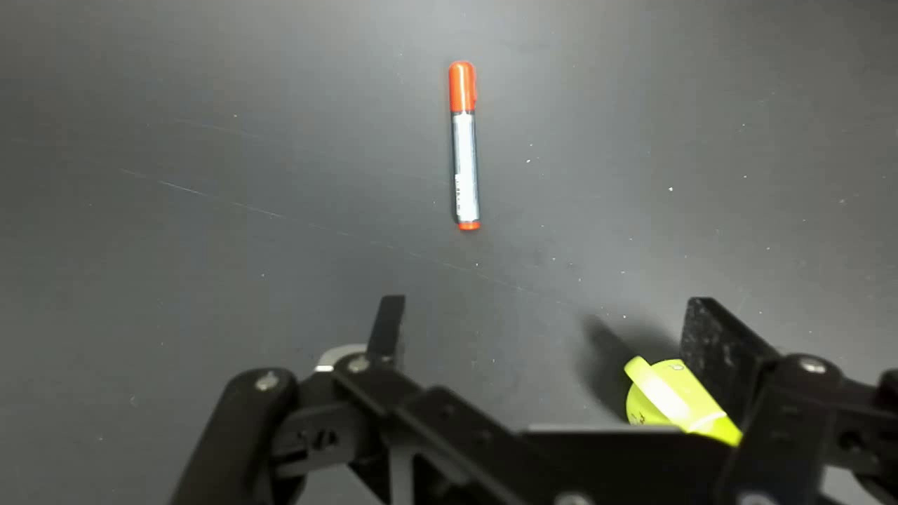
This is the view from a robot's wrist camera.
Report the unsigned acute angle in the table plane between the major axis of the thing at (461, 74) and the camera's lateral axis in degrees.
88 deg.
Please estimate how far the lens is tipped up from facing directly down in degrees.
12 deg.
